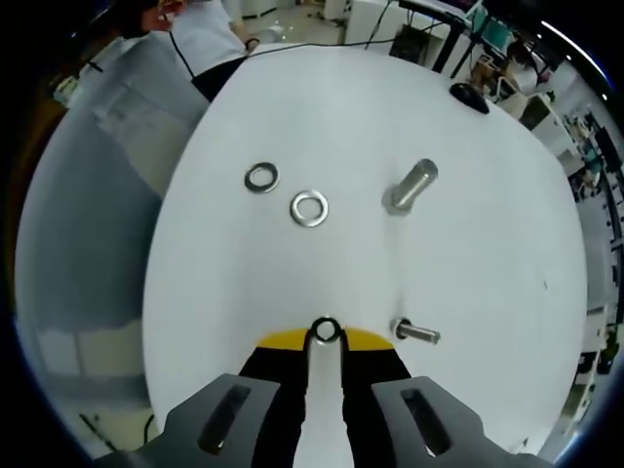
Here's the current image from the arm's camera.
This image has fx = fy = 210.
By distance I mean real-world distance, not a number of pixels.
pixel x=410, y=111 → pixel x=449, y=305 length:
26.5 cm.
depth at pixel x=410, y=111:
24.2 cm.
range to pixel x=162, y=253:
16.7 cm.
pixel x=297, y=71 vs pixel x=449, y=305 closest:
Pixel x=449, y=305.
range to pixel x=398, y=138:
22.2 cm.
Euclidean distance pixel x=162, y=253 to pixel x=398, y=138:
29.9 cm.
lens-to-pixel x=486, y=317 distance:
17.0 cm.
